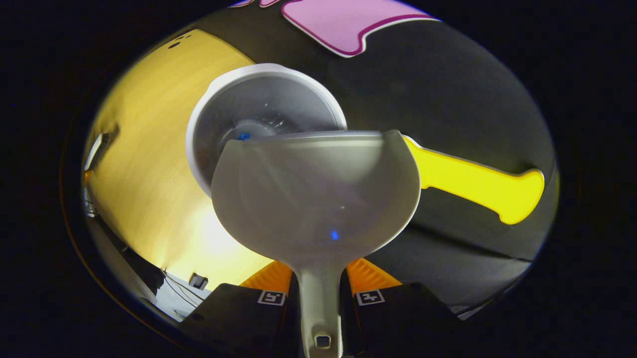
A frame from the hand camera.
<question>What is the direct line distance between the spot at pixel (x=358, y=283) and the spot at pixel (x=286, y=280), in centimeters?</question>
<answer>4.7 centimeters</answer>
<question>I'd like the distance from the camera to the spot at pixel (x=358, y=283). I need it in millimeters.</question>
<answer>80 millimeters</answer>
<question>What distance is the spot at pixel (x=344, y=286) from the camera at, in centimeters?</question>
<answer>8.0 centimeters</answer>
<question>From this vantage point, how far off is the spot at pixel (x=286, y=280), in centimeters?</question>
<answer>8.5 centimeters</answer>
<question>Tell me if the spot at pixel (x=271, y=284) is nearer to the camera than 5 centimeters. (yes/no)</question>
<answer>No</answer>
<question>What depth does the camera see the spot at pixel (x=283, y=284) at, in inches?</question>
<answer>3.2 inches</answer>
